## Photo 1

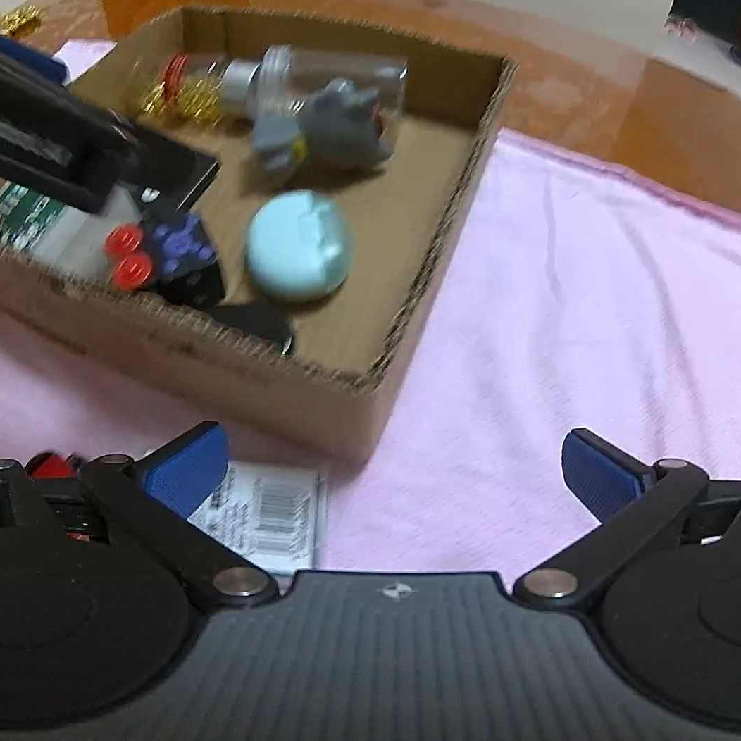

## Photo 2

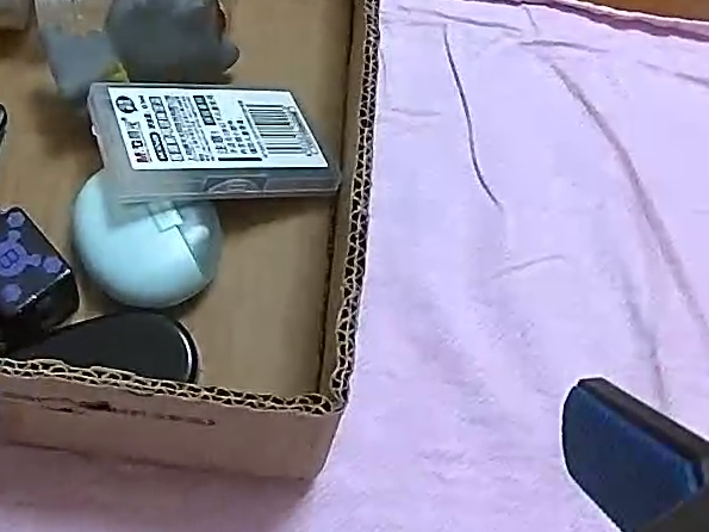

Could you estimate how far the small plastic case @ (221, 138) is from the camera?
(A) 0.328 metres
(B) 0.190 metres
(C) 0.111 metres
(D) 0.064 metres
A
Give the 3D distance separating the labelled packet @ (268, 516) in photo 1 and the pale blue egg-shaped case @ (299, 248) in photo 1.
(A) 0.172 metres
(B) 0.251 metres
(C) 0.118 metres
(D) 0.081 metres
C
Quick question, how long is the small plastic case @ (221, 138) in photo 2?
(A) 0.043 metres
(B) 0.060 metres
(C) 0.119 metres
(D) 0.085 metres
D
